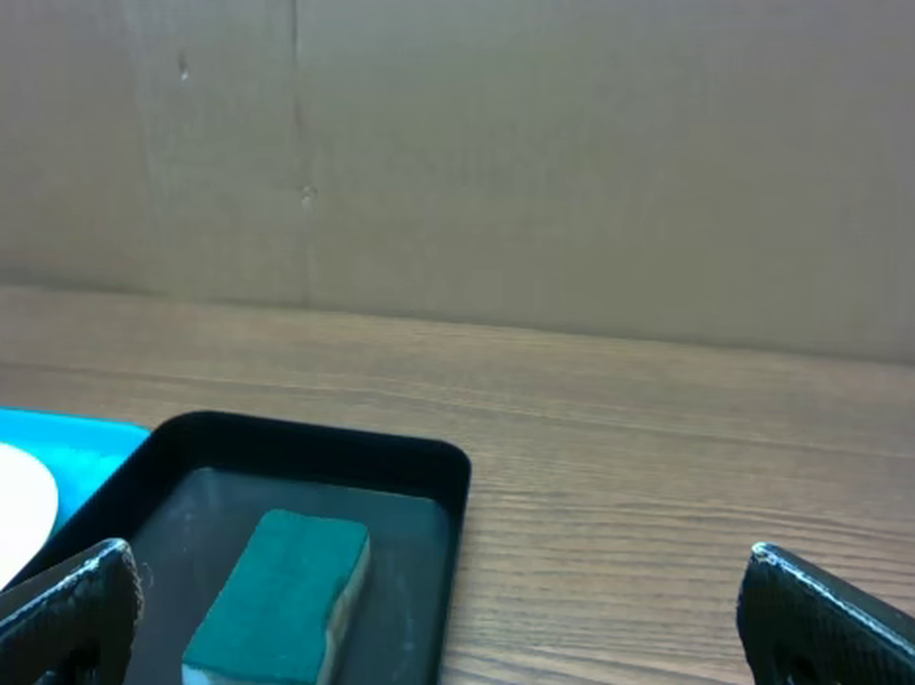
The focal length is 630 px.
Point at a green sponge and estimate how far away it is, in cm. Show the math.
Pixel: (267, 639)
Edge pixels: (222, 591), (343, 633)
Size in pixels = √((343 - 222)² + (633 - 591)²) = 128 px
Actual size ≈ 5.7 cm
Distance from the camera = focal length × actual size / size in pixels = 630 × 5.7 / 128 = 28.1 cm
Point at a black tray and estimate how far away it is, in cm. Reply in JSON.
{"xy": [223, 467], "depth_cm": 39.4}
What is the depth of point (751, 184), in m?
0.526
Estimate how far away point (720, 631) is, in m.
0.309
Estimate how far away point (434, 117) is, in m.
0.531
